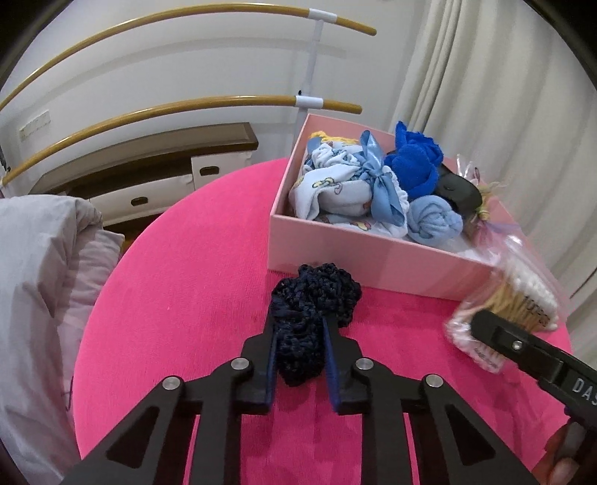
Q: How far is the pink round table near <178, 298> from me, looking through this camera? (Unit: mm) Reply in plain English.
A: It's 127 millimetres away.
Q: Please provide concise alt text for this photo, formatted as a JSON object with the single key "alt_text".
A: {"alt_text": "A black gripper holds a dark knitted item over a bright pink table, near an open container of fabric items and a clear bag of cotton swabs."}
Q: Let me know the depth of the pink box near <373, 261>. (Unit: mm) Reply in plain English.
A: That's 129 millimetres.
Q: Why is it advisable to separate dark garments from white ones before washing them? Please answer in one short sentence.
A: Dye from dark garments may bleed and discolour the white ones.
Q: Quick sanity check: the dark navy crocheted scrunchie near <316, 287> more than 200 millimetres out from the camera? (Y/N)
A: N
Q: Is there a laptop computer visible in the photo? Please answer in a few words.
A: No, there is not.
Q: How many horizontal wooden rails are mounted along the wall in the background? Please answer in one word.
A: Two
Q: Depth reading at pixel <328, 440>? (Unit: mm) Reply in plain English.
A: 88 millimetres or so.
